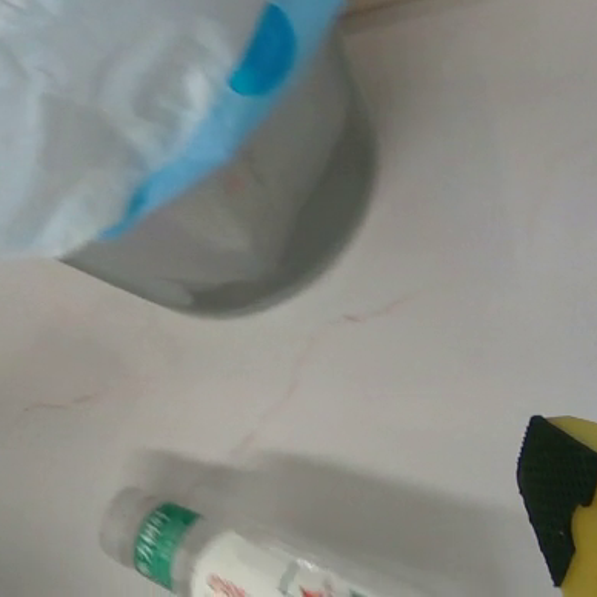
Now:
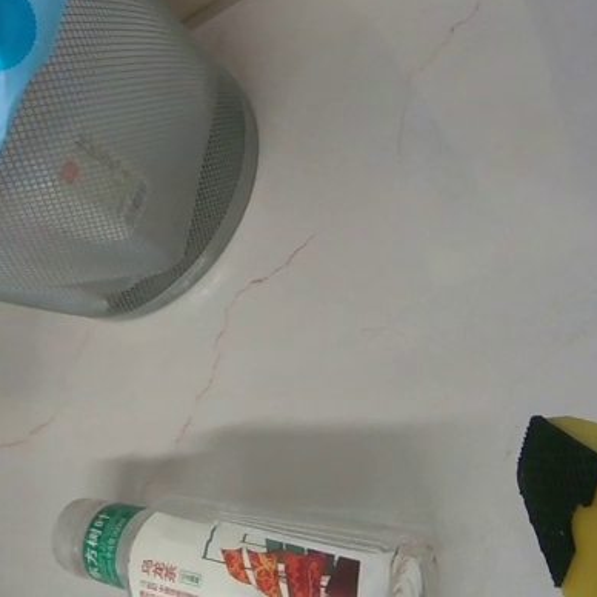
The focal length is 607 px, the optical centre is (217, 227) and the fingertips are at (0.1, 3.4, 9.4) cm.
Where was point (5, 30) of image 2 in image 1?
[263, 55]
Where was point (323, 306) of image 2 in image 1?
[416, 364]
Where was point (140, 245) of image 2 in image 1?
[249, 257]
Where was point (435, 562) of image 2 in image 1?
out of view
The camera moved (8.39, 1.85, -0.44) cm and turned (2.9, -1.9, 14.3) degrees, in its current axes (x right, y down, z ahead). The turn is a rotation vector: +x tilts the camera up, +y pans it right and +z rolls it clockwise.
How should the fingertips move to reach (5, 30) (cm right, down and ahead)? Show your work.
In image 1: (263, 55)
Lens distortion: small
With the camera's turn undone = (263, 55) rotated by (-2.9, 1.9, -14.3) degrees = (243, 79)
Shift in x = 243 - 5 = 238 px
Pixels from centre = 243 - 217 = 26 px
Depth = (focal length * move right - pixels from centre * move ahead) / shift = (607 * 8.39 - 26 * (-0.44)) / 238 = (5092.73 - (-11.44)) / 238 = 5104.17 / 238 = 21.4 cm
Right of the camera = (x - centre x) * depth / focal length = (5 - 217) * 21.4 / 607 = -7.5 cm
Down from the camera = (y - centre y) * depth / focal length = (30 - 227) * 21.4 / 607 = -6.9 cm
Offset = (right, down, depth) - fingertips = (-7.5, -6.9, 21.4) - (0.1, 3.4, 9.4) = (-7.6, -10.3, 12.0) cm
Would closing now pinch that exact spot? no
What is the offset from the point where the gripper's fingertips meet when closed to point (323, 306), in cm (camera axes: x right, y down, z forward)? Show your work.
In image 1: (416, 364)
Lens distortion: small
With the camera's turn undone = (416, 364) rotated by (-2.9, 1.9, -14.3) degrees = (473, 341)
Shift in x = 473 - 323 = 150 px
Pixels from centre = 473 - 217 = 256 px
Depth = (focal length * move right - pixels from centre * move ahead) / shift = (607 * 8.39 - 256 * (-0.44)) / 150 = (5092.73 - (-112.64)) / 150 = 5205.37 / 150 = 34.7 cm
Right of the camera = (x - centre x) * depth / focal length = (323 - 217) * 34.7 / 607 = 6.1 cm
Down from the camera = (y - centre y) * depth / focal length = (306 - 227) * 34.7 / 607 = 4.5 cm
Offset = (right, down, depth) - fingertips = (6.1, 4.5, 34.7) - (0.1, 3.4, 9.4) = (6.0, 1.1, 25.3) cm
Would closing now pinch that exact spot? no
